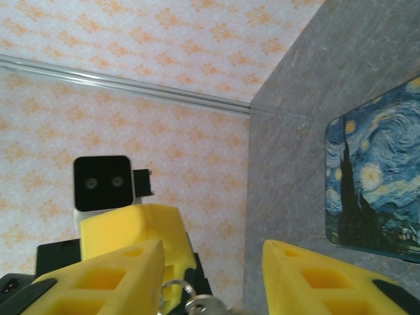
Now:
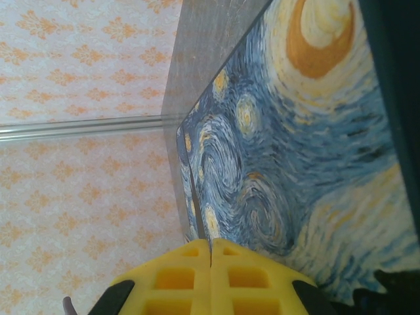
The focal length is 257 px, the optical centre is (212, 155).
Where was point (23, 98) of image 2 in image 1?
[152, 57]
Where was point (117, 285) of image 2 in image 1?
on the gripper
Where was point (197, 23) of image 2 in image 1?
[340, 20]
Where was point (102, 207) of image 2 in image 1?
[181, 166]
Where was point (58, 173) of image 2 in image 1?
[153, 128]
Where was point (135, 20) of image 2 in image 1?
[275, 10]
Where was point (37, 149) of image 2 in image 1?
[141, 104]
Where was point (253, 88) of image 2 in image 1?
out of view
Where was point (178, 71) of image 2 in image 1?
[295, 61]
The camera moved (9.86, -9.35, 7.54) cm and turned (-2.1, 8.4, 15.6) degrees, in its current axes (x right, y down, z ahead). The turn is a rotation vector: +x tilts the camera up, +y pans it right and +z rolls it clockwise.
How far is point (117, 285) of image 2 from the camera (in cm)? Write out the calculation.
Match in image 1: it moves with the camera, so can't triangulate
Depth: about 6.2 cm
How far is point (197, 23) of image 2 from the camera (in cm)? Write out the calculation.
Match in image 1: (340, 20)
Lens distortion: small
Without the rotation = (340, 20) rotated by (2.1, -8.4, -15.6) degrees = (258, -9)
Disparity in x = 258 - 197 = 61 px
Pixels from centre = 258 - 212 = 46 px
Depth = (focal length * move right - pixels from centre * move ahead) / disparity = (257 * 9.86 - 46 * 7.54) / 61 = (2534.02 - 346.84) / 61 = 2187.18 / 61 = 35.9 cm
